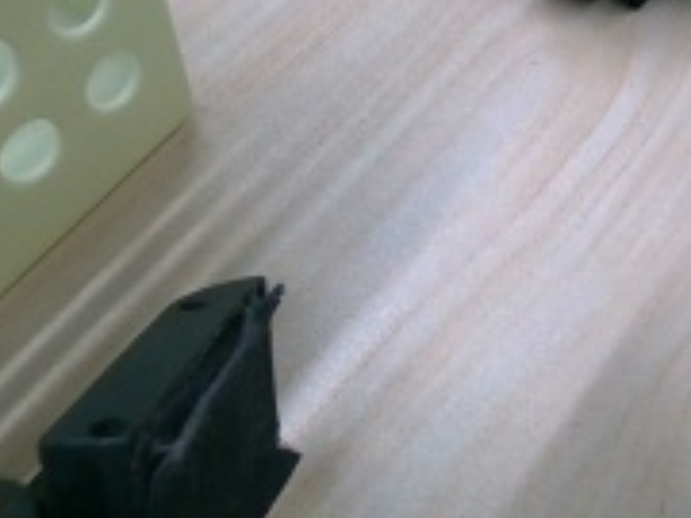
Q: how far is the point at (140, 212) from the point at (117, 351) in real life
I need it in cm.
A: About 2.4 cm
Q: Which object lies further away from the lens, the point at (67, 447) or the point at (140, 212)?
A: The point at (140, 212)
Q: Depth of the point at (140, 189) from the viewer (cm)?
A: About 14.1 cm
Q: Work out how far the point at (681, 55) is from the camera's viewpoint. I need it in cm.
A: About 14.8 cm
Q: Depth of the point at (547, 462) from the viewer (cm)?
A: About 11.5 cm
